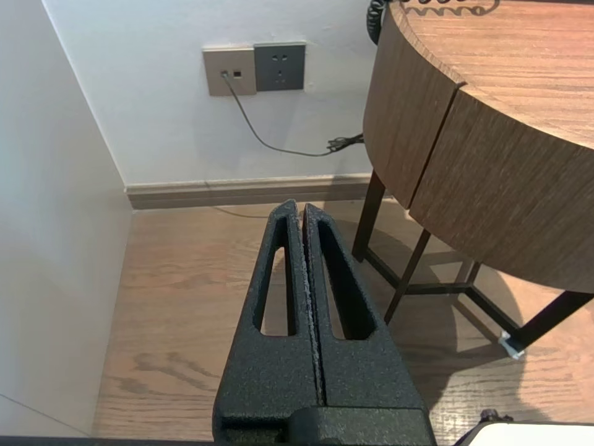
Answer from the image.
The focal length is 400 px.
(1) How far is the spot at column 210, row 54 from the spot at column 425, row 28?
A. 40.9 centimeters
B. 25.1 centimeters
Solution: A
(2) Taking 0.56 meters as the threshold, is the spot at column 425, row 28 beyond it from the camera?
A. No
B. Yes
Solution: A
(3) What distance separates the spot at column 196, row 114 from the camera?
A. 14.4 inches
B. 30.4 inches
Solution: B
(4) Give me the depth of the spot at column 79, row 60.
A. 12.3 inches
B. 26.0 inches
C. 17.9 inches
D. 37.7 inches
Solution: B
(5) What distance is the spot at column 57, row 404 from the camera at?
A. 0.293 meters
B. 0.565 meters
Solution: B
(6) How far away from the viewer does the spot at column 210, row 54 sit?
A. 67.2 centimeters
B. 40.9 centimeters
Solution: A
